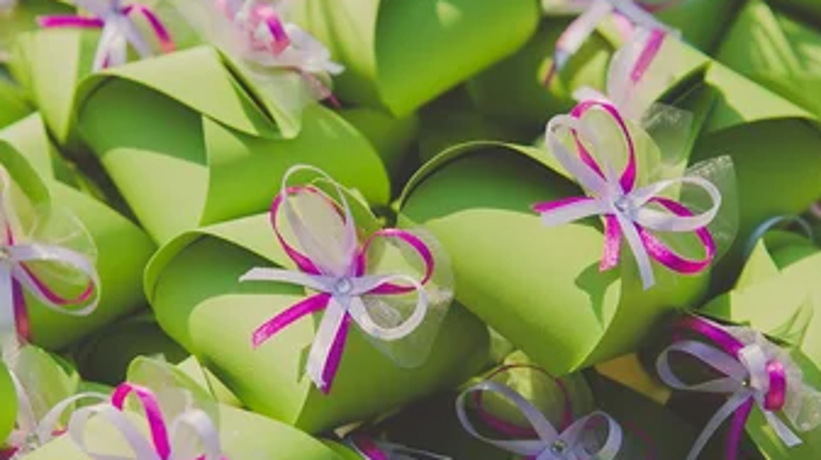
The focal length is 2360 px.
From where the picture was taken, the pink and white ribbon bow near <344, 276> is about 22.9 inches away.
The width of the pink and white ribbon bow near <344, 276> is 1.8 inches.
